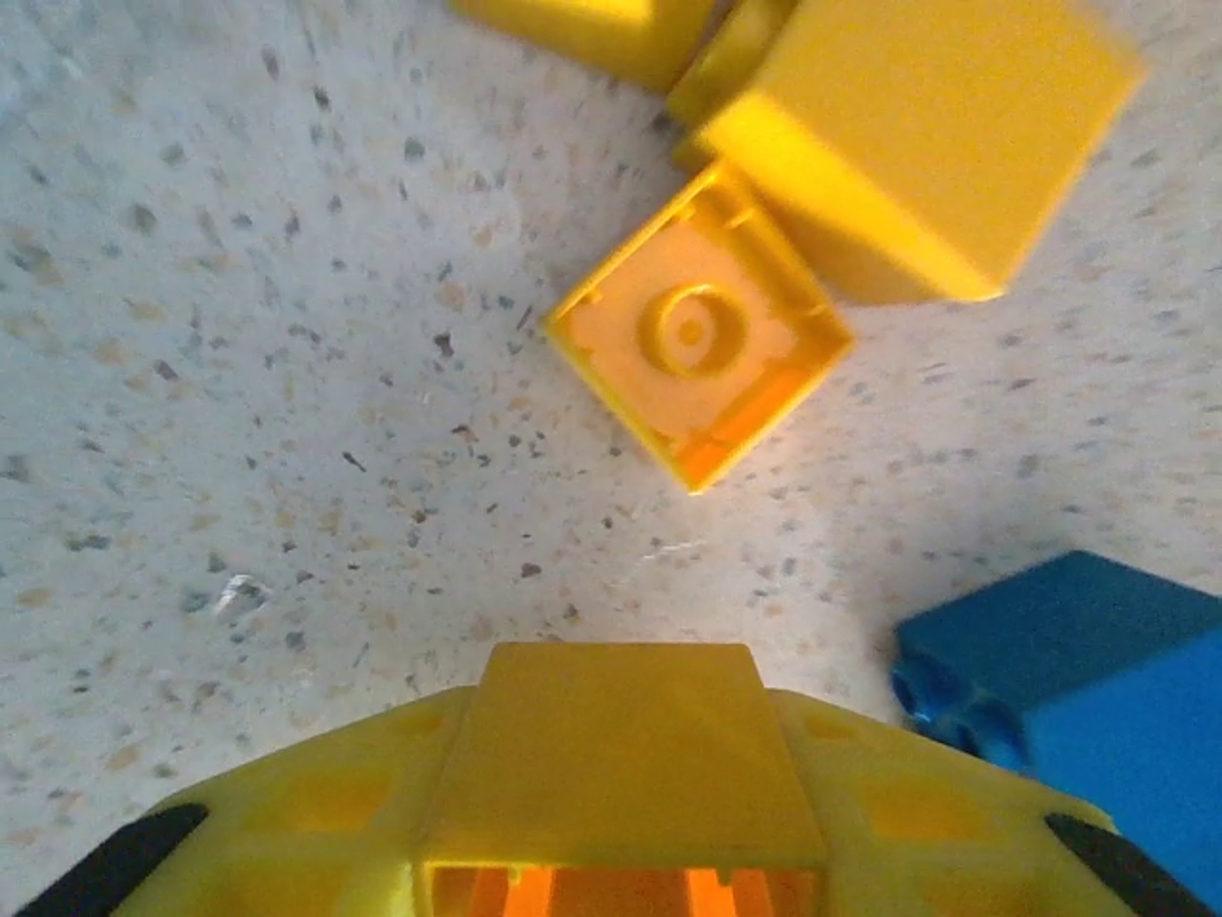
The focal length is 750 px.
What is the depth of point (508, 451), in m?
0.11
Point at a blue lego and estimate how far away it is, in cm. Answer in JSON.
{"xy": [1072, 673], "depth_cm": 10.2}
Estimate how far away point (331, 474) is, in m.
0.10
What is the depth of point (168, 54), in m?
0.09
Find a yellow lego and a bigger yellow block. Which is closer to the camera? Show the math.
Yellow lego: pixel (701, 333), depth ≈ 10.1 cm
Bigger yellow block: pixel (919, 134), depth ≈ 8.1 cm
Compare the depths: 8.1 < 10.1
Closer: bigger yellow block
